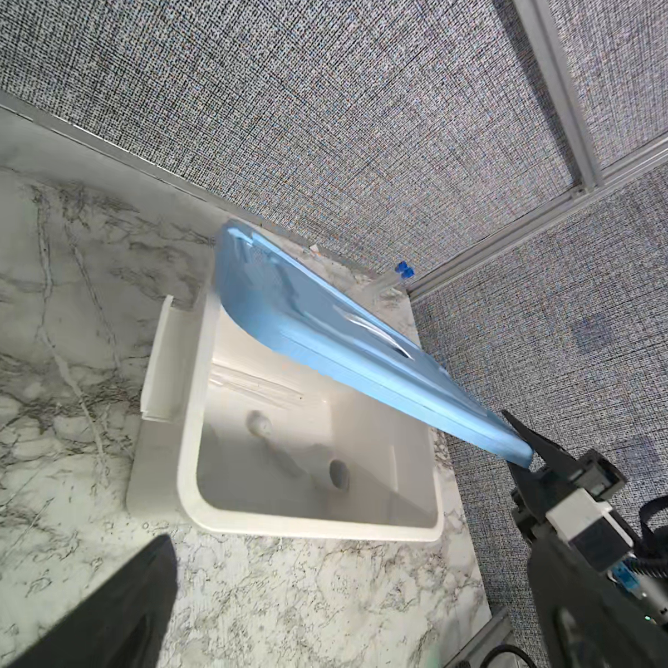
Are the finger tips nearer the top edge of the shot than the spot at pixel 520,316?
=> no
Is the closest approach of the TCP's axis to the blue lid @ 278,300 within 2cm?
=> no
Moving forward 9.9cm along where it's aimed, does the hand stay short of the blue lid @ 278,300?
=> yes
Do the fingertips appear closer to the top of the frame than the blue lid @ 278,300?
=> no
